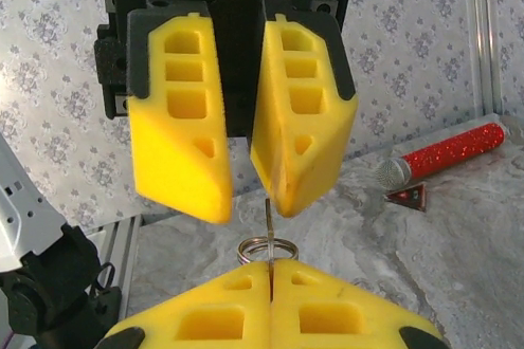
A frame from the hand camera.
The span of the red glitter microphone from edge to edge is 0.041 m.
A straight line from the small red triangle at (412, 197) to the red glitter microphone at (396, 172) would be 0.041 m long.
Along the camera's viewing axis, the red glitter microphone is 0.611 m out.
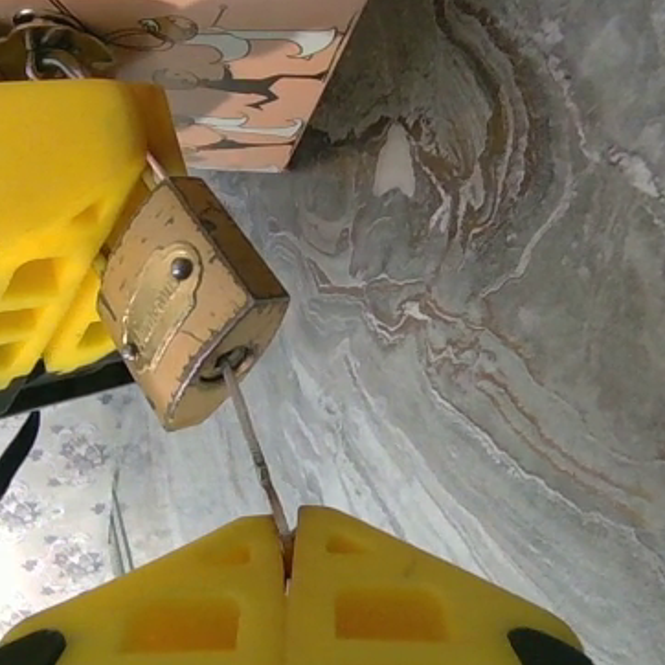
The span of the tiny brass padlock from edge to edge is 0.026 m.
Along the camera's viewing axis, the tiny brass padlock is 0.103 m out.
